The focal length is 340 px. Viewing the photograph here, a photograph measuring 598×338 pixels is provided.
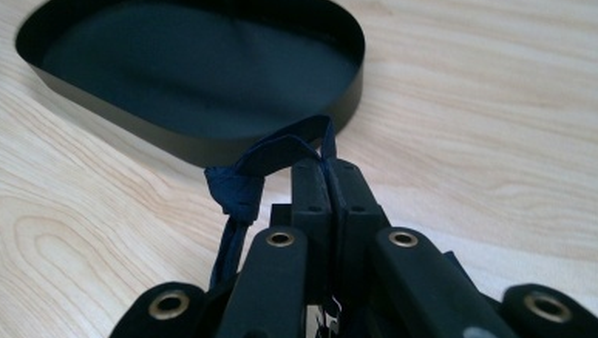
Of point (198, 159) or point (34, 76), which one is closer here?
point (198, 159)

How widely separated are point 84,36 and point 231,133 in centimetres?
21.0

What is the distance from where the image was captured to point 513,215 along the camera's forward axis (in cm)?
16.5

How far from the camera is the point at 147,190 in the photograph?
7.69 inches

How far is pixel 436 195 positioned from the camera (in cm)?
17.5

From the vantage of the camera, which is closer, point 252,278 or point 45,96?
point 252,278

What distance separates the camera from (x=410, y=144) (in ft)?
0.648

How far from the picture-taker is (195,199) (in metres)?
0.188

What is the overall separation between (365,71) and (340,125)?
0.202 ft

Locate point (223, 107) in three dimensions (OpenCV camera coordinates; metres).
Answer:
(-0.052, -0.042, 0.230)

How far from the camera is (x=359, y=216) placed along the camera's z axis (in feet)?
0.257

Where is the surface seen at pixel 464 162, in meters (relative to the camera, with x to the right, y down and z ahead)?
(0.091, -0.003, 0.186)

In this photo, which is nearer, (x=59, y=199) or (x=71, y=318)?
(x=71, y=318)

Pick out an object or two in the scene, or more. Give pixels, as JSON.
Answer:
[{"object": "dark blue fabric band", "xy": [234, 192]}]

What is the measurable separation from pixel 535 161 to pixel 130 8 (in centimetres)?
36.7

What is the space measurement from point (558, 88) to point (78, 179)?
0.307m

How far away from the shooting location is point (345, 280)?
81 mm

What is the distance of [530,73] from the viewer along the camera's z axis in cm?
22.4
